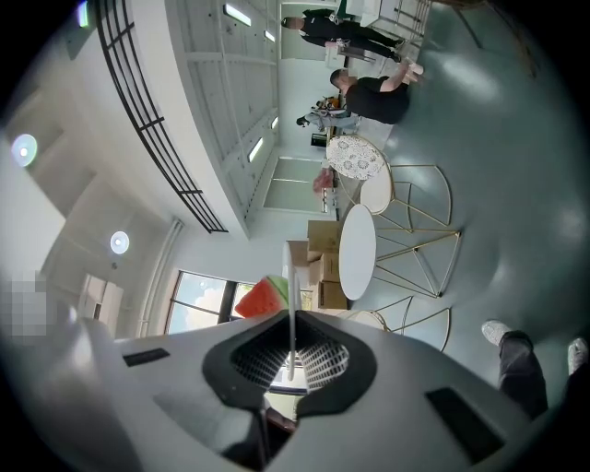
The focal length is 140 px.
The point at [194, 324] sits 2.75 m from the camera.
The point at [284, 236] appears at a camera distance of 3.78 m.
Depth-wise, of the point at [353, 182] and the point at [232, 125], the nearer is the point at [232, 125].
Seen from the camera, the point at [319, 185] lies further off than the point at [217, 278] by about 1.29 m.
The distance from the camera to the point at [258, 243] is 3.66 m.
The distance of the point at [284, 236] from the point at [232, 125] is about 2.94 m.
